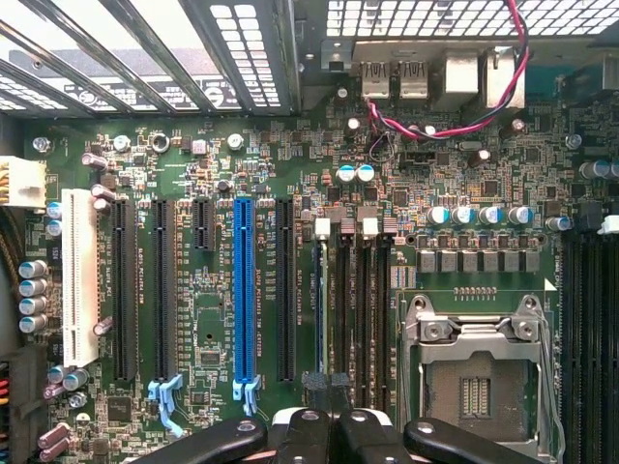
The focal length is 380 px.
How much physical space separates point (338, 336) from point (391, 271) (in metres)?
0.043

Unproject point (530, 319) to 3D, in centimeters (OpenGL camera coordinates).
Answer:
(11.1, -4.2, -18.9)

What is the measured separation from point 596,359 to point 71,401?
0.269m

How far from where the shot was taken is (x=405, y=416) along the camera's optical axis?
19.2 cm

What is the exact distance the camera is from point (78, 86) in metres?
0.164

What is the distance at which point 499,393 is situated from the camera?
0.628ft

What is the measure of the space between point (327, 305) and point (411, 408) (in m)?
0.067

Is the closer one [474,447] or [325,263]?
[474,447]

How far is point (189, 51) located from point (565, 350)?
8.62 inches

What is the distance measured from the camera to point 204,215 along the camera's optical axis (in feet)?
0.612

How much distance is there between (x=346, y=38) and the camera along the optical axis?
156mm

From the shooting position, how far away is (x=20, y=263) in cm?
19.3

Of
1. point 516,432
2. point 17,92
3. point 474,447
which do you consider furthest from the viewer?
point 516,432

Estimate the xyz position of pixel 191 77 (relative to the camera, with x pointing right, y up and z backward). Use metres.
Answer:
(-0.046, 0.063, -0.149)

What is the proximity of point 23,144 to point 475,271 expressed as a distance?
24.1 cm

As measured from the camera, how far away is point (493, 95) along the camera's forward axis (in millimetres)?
163

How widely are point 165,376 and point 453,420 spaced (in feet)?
0.478

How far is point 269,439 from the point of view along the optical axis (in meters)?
0.088

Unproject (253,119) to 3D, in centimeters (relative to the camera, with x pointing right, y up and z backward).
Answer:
(-2.8, 6.0, -19.4)

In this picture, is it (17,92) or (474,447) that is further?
(17,92)

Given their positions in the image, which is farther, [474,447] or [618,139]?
[618,139]

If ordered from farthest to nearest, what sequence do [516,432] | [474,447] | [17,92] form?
[516,432]
[17,92]
[474,447]

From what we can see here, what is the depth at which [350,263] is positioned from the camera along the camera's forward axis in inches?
7.57
